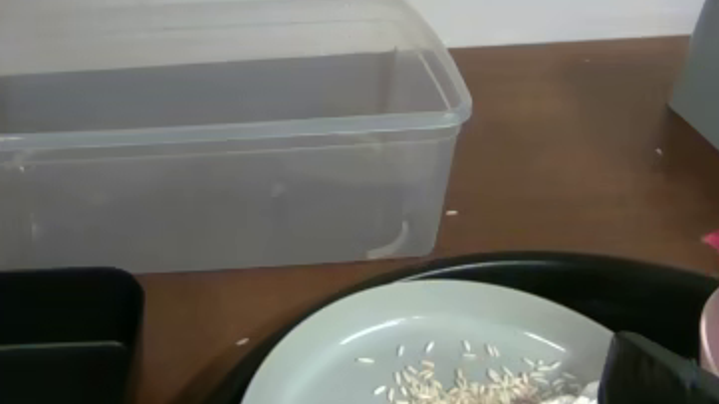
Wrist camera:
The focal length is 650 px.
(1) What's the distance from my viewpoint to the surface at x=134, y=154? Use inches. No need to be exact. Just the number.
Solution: 12
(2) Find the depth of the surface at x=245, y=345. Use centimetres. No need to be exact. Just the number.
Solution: 32
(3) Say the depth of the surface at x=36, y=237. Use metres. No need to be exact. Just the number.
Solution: 0.33
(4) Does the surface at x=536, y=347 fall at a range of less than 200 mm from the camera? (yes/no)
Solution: no
